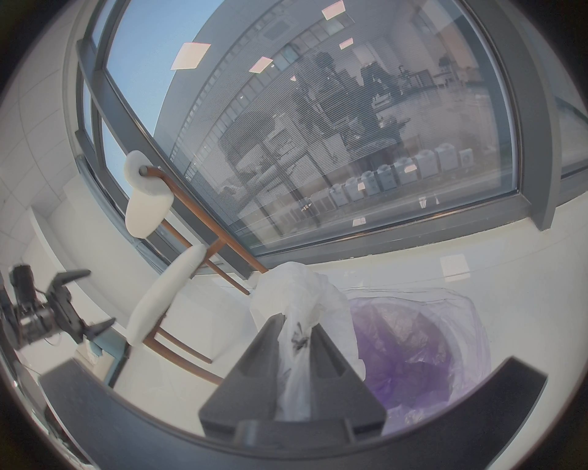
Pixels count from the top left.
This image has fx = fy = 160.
Depth order question: does point (361,108) come after point (418,204) going away from the camera?

No

Along the viewing direction, how far away is point (408,243)?

47.8 cm

Check whether point (310,257) lies at a greater depth than point (403,210).

Yes

Of point (295,241) and point (280,170), which one is farther from the camera?

Point (295,241)

For the log: distance between point (280,170) and point (295,241)?

39.2 cm

How far would I have to move to get from point (403,210) to point (310,257) in a straight line?

45.4 cm

Straight-line distance, point (361,108) to point (418,204)?

37.4 cm

